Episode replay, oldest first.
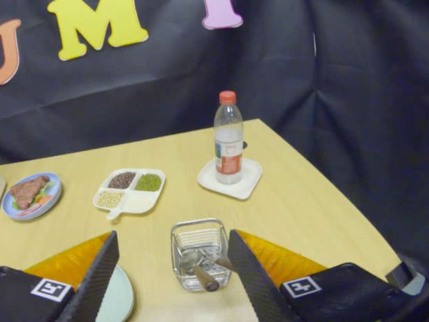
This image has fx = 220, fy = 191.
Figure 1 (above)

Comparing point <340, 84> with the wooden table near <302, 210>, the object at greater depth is point <340, 84>.
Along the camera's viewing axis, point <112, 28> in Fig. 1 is 60.1 cm out.
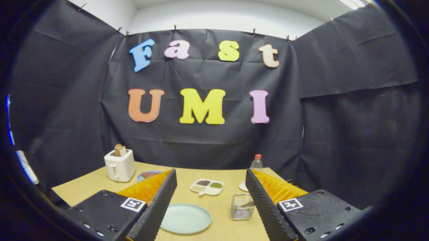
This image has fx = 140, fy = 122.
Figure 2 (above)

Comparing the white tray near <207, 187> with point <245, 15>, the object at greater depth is point <245, 15>.
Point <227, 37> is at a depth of 109.4 cm.
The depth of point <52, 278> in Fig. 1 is 6.8 cm.
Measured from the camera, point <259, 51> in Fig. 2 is 111.5 cm away.
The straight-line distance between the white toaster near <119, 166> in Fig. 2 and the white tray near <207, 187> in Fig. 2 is 46.5 cm.
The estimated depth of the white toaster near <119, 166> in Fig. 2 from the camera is 53.9 cm.
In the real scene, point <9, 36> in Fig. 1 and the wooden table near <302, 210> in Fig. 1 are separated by 116.1 cm, point to point.
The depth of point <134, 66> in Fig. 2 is 102.6 cm.
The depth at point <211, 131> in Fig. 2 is 109.3 cm.
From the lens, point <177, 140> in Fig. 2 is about 106.5 cm away.
